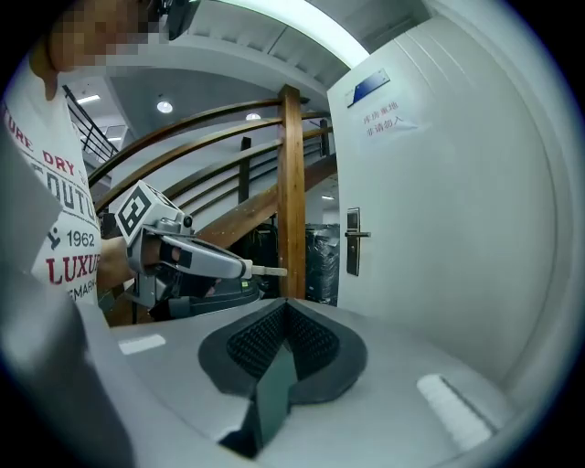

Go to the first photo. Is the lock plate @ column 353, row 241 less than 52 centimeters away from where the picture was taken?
No
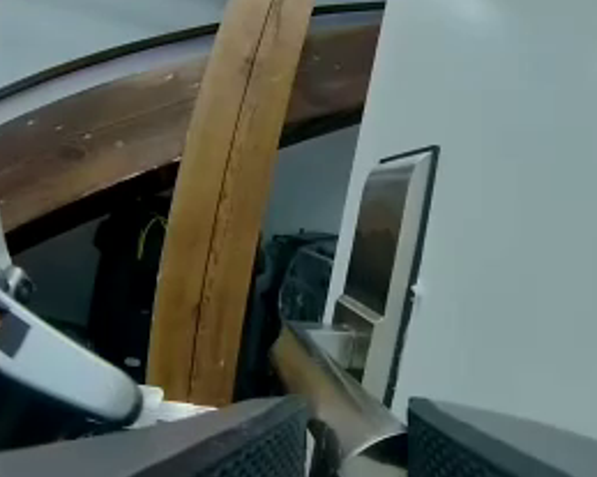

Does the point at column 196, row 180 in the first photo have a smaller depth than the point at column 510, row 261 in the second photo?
No
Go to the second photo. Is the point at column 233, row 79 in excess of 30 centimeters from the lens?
Yes
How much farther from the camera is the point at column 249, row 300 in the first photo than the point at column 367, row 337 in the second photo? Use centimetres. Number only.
55.9
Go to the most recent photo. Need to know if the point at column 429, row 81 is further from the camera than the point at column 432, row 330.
Yes
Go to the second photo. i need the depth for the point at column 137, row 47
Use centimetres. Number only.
192.2
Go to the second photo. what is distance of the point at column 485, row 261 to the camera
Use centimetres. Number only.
14.5
